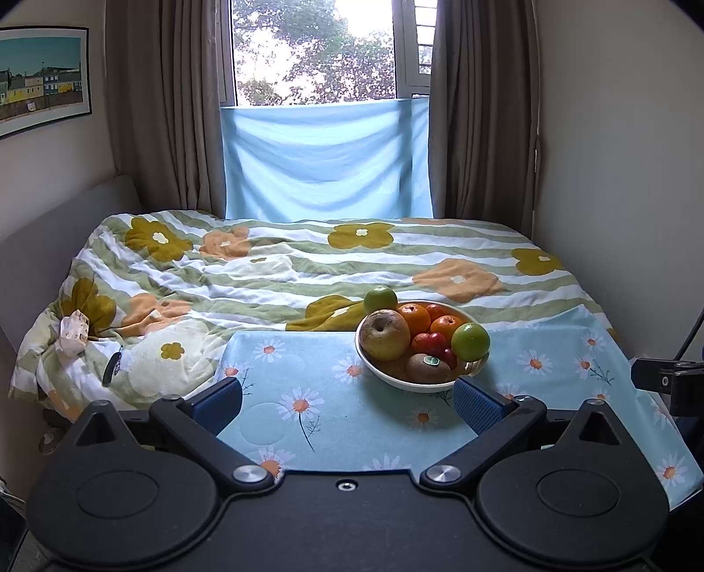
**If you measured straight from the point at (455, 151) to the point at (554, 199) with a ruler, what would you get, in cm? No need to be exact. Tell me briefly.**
Measured point to point, the point at (455, 151) and the point at (554, 199) are 54 cm apart.

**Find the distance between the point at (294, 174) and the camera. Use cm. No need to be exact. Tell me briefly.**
The estimated depth of the point at (294, 174) from the camera is 165 cm.

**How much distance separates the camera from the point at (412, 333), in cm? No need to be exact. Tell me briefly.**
The range from the camera to the point at (412, 333) is 49 cm.

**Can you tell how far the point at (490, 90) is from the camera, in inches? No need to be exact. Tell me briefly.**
The distance from the camera to the point at (490, 90) is 48 in.

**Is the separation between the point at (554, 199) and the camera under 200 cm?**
yes

